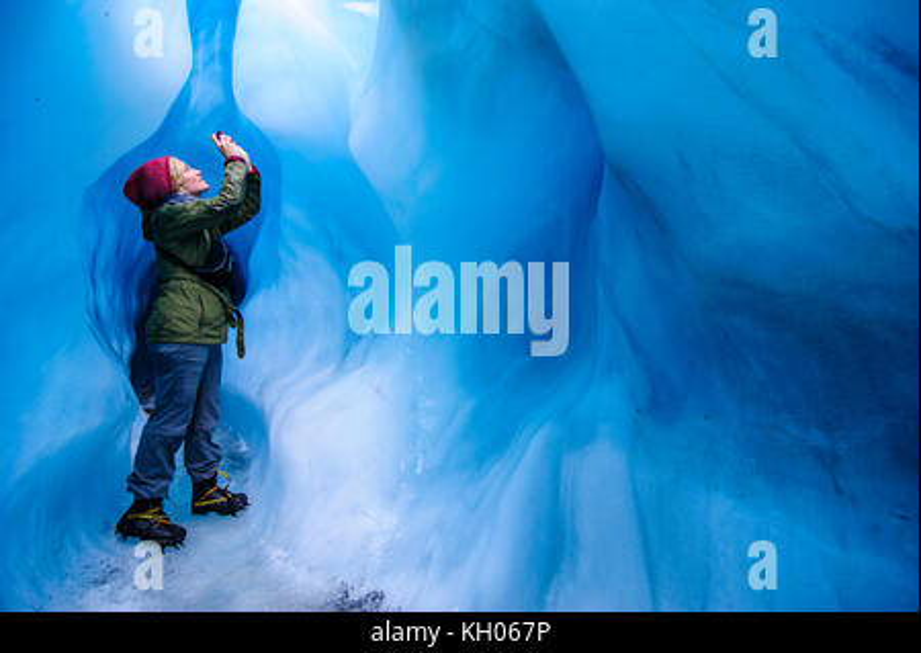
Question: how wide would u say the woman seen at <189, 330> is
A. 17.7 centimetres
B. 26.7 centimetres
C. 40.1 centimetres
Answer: C. 40.1 centimetres

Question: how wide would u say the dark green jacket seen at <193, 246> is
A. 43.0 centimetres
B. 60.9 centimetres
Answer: A. 43.0 centimetres

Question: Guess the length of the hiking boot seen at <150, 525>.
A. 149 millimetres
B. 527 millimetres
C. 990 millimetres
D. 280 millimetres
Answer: D. 280 millimetres

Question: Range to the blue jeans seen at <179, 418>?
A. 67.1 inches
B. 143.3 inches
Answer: B. 143.3 inches

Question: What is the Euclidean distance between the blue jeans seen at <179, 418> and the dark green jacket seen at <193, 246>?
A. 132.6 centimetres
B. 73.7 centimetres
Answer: B. 73.7 centimetres

